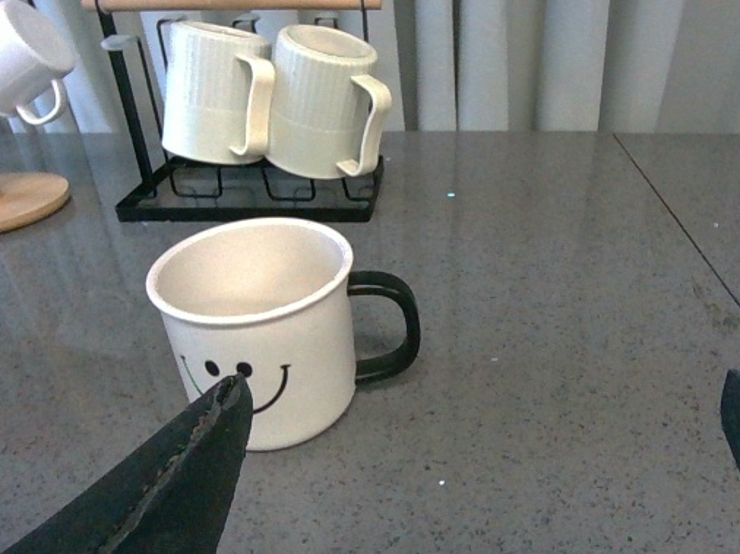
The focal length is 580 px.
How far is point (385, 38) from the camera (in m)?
0.676
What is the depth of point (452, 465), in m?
0.284
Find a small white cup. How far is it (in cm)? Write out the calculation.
Pixel: (13, 54)
Edges: (0, 115), (23, 4)
Size in pixels = sqrt((23 - 0)^2 + (115 - 4)^2) = 113 px
Real size: about 9.3 cm
Depth = focal length * real size / size in pixels = 580 * 9.3 / 113 = 47.7 cm
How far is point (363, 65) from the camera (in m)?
0.435
